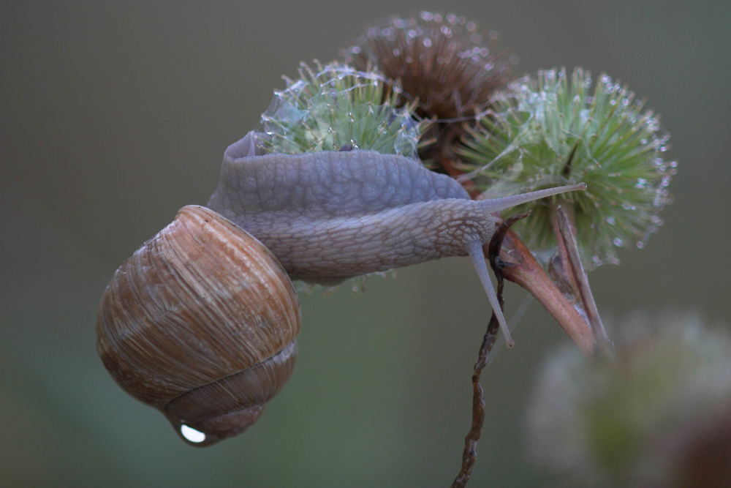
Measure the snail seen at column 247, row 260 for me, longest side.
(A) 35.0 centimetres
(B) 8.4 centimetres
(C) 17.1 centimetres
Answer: (B) 8.4 centimetres
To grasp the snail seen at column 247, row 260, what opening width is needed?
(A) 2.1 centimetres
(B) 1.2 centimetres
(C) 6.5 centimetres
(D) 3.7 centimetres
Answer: (D) 3.7 centimetres
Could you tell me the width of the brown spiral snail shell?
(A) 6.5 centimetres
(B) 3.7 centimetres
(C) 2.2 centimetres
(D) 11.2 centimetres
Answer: (B) 3.7 centimetres
